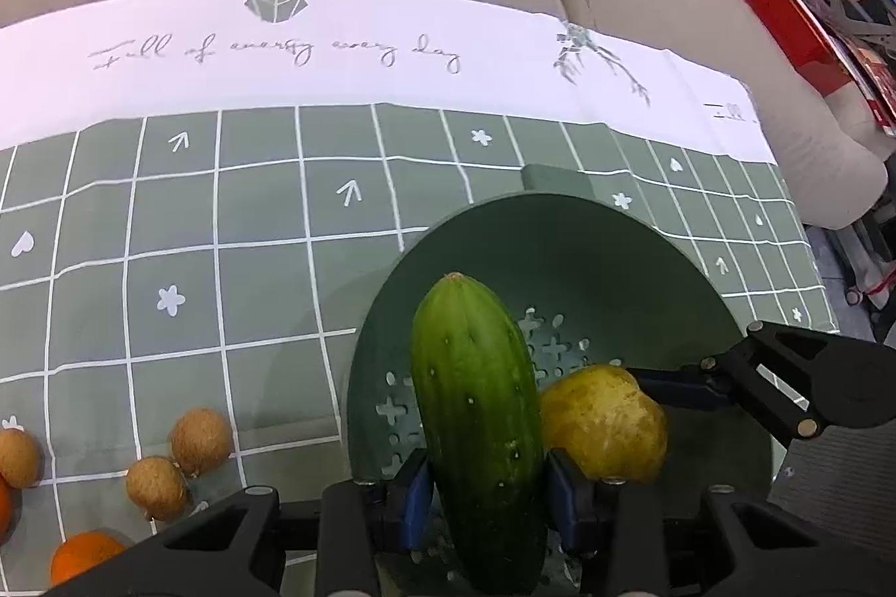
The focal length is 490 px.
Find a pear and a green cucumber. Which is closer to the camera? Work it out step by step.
Pear: pixel (602, 423), depth: about 19.2 cm
Green cucumber: pixel (476, 423), depth: about 11.8 cm
Depths: 11.8 < 19.2
Answer: green cucumber
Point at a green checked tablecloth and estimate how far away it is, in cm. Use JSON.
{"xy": [162, 232], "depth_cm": 19.8}
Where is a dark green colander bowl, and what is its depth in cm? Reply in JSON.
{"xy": [559, 246], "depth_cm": 21.8}
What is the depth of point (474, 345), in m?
0.115
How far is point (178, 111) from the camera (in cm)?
22.0
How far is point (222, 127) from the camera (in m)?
0.229
